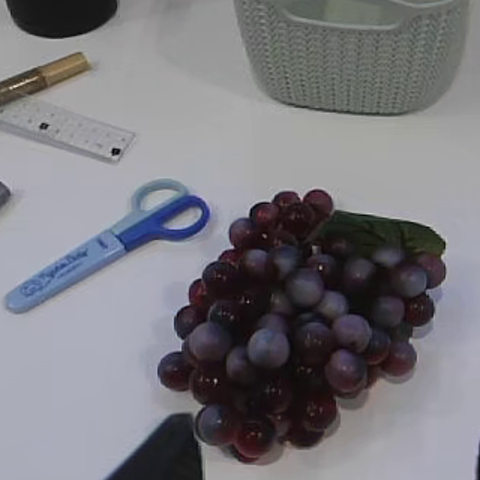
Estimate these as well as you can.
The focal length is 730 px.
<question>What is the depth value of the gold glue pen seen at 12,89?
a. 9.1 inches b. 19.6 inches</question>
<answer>b. 19.6 inches</answer>
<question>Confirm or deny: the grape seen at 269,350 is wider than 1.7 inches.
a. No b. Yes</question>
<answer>a. No</answer>
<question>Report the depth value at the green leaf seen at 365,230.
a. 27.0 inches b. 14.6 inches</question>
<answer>b. 14.6 inches</answer>
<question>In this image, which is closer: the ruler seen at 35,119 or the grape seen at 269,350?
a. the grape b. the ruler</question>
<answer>a. the grape</answer>
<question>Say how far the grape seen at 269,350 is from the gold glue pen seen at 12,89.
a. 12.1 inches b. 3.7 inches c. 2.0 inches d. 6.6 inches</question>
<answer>a. 12.1 inches</answer>
